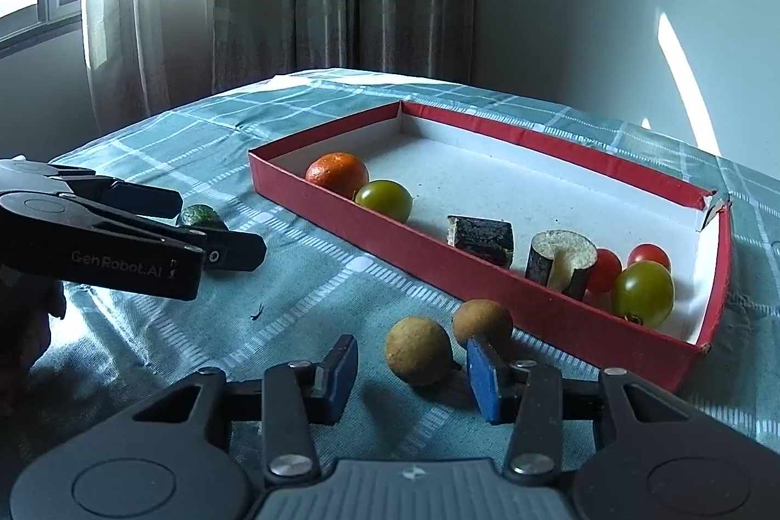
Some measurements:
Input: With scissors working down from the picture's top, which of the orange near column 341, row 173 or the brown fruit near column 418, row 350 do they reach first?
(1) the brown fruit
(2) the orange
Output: 2
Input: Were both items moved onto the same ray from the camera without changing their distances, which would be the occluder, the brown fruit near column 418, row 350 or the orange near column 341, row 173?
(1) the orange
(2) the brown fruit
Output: 2
